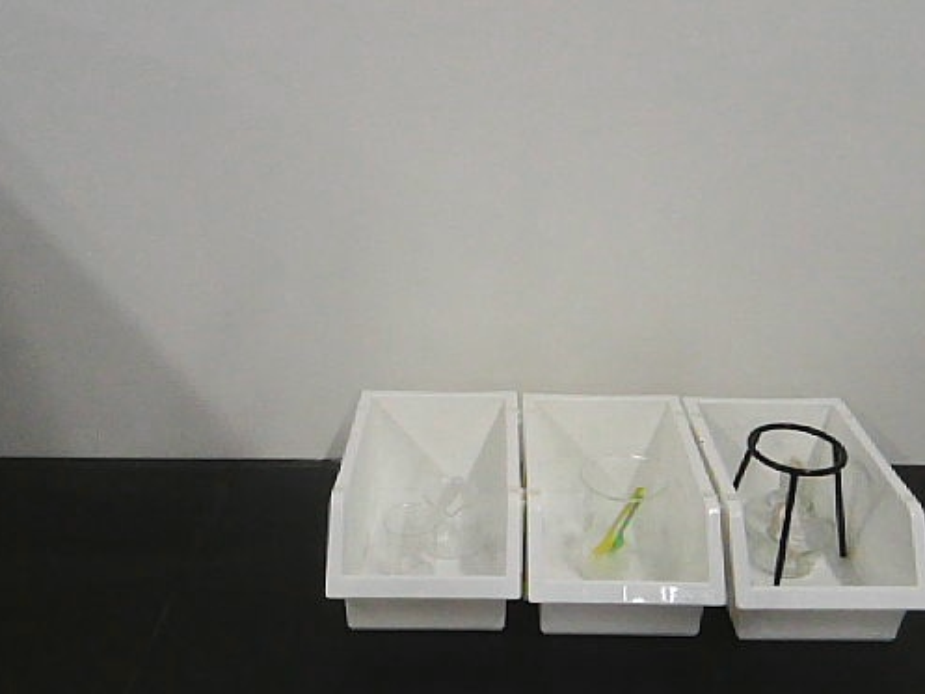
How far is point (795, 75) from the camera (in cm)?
83.7
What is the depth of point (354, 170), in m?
0.871
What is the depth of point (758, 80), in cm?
83.9
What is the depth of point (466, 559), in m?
0.842
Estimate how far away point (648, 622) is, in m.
0.746
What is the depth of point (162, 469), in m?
0.997
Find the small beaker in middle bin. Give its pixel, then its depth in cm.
(607, 480), 90.3 cm
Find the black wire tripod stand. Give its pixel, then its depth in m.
(749, 454), 0.888 m
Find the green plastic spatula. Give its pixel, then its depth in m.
(616, 536), 0.822 m
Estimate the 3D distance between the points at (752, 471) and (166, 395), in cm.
61.4
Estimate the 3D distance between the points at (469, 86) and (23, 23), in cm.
40.4
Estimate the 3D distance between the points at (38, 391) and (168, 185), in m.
0.283
